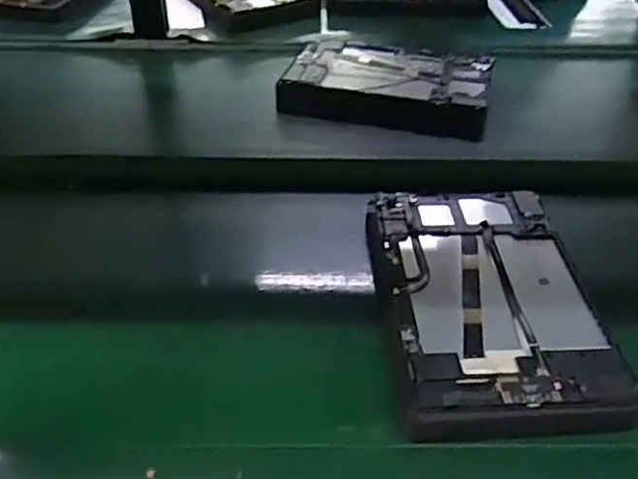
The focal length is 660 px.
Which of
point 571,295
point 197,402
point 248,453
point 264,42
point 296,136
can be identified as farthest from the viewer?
point 264,42

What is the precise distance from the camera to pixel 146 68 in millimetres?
896

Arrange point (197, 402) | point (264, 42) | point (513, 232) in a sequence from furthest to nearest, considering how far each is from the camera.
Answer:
1. point (264, 42)
2. point (513, 232)
3. point (197, 402)

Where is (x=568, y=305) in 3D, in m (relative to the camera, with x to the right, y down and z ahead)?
(0.187, 0.050, 0.493)

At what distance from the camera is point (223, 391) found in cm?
46.2

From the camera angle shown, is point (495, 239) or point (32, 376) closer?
point (32, 376)

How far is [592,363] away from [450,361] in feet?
0.309

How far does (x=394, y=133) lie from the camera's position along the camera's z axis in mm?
772

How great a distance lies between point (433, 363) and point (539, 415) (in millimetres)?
73

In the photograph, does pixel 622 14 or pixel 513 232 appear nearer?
pixel 513 232

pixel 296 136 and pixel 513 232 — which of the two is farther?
pixel 296 136

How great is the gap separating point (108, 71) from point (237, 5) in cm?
19.7

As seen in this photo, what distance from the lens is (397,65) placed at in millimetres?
795

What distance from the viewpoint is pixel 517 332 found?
1.543 ft

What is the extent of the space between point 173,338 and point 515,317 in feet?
0.840

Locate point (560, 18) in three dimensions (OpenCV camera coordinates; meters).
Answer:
(0.389, -0.355, 1.060)

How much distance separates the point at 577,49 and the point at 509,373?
2.616 ft

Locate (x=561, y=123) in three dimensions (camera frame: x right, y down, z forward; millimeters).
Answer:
(345, -166, 937)

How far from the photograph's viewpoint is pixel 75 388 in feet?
1.493

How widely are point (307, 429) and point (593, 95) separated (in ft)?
2.844

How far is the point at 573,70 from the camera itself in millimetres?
1085

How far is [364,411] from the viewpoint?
0.444 metres

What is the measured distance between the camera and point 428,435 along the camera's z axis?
422 millimetres
